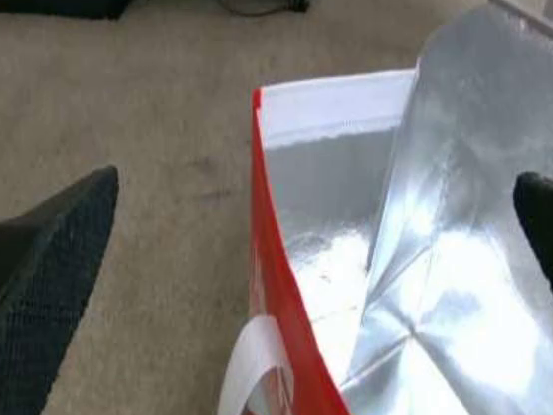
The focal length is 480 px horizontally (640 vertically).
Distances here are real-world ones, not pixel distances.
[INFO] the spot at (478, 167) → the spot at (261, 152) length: 202 millimetres
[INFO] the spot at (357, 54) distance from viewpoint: 845 millimetres
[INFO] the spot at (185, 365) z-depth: 489 millimetres
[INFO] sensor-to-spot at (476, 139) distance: 339 millimetres
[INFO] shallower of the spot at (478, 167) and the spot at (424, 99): the spot at (424, 99)
